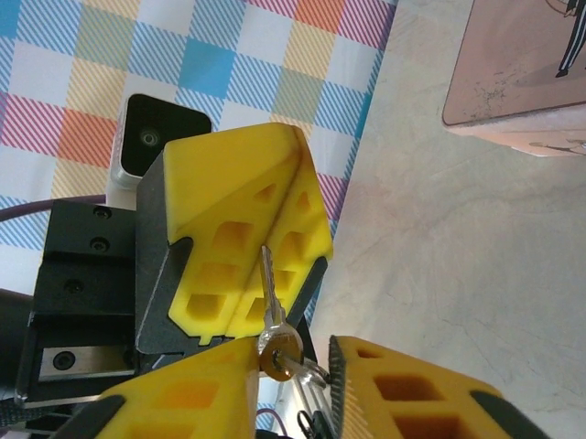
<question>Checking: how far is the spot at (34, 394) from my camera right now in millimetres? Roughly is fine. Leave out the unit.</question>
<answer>105</answer>
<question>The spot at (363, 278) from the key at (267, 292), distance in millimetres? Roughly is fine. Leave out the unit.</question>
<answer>454</answer>
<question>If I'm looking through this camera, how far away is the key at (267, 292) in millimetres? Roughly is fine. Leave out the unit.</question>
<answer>94</answer>
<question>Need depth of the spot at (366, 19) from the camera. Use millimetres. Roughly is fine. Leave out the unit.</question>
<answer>697</answer>
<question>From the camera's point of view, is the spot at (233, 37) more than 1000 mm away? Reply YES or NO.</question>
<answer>NO</answer>
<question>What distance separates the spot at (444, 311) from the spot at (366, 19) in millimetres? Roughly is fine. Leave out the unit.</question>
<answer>595</answer>
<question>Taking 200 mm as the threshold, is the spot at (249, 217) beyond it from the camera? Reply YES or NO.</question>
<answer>NO</answer>
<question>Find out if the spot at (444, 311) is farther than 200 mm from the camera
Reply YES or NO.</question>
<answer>YES</answer>
